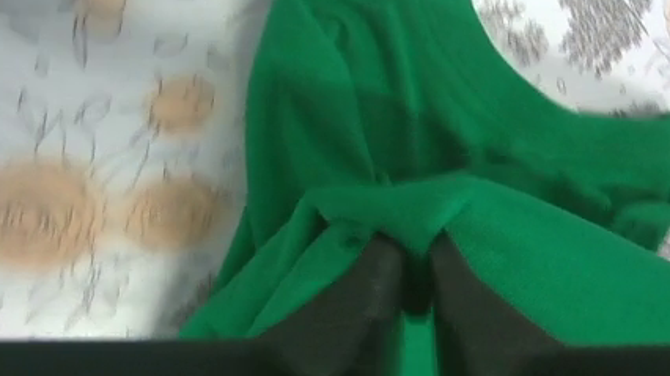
how far r the fingers from the green t-shirt at pixel <390, 123>
A rough figure will do. Answer in a sentence.
Answer: The green t-shirt at pixel <390, 123> is 0.08 metres away.
